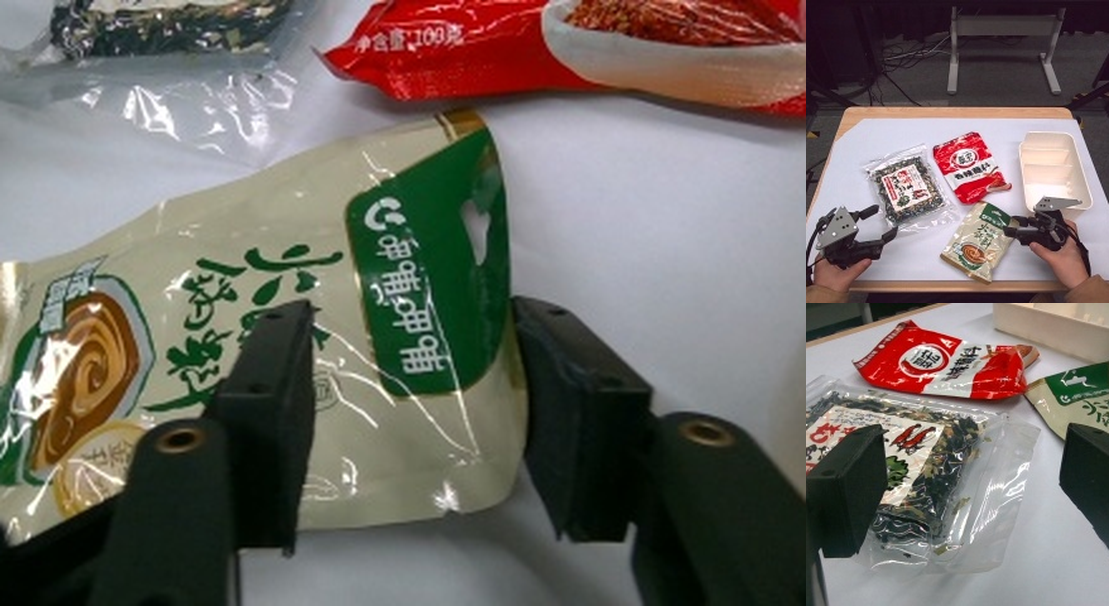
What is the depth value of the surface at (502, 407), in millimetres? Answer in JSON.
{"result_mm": 96}
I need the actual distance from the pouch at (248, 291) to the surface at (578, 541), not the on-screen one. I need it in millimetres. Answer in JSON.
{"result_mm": 102}
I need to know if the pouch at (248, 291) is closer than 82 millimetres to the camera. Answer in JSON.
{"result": false}
